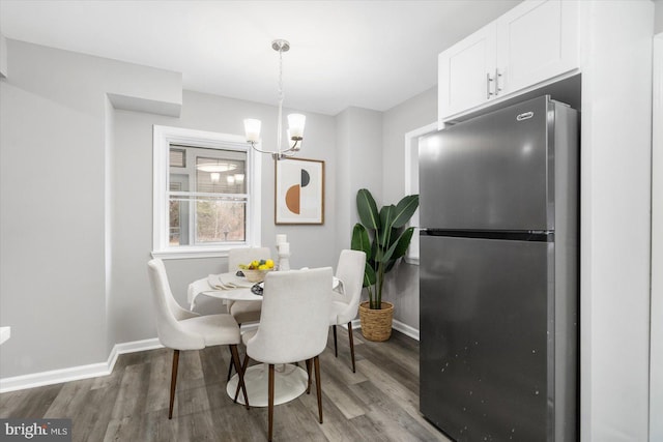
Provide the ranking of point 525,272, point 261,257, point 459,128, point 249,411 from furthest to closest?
point 261,257
point 249,411
point 459,128
point 525,272

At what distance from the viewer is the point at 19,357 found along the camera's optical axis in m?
2.43

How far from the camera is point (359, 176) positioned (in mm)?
3807

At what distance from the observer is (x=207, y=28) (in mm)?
2254

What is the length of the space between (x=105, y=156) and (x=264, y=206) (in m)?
1.53

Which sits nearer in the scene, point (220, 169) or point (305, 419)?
point (305, 419)

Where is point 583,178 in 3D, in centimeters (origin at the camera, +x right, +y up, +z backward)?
(111, 19, -144)

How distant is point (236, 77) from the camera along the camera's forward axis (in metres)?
3.00

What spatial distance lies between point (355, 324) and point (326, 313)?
1.98 metres

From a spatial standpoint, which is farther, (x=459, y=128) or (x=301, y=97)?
(x=301, y=97)

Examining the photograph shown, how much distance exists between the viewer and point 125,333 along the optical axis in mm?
3096

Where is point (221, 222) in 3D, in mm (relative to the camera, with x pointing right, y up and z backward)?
(-1206, -11, -3580)

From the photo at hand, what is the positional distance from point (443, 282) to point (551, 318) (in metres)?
0.56

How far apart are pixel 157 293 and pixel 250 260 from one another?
4.29 ft

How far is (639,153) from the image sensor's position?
161cm

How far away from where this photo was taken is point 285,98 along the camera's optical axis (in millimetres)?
3514

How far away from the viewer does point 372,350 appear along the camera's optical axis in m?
3.14

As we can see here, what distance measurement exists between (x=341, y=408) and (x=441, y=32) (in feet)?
8.72

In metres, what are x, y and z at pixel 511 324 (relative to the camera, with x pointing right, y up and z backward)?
(0.83, -0.48, -1.52)

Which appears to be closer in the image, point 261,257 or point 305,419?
point 305,419

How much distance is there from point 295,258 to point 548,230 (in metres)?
2.80

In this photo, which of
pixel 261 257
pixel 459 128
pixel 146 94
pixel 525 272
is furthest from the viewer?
pixel 261 257

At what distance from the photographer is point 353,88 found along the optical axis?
3.25 m
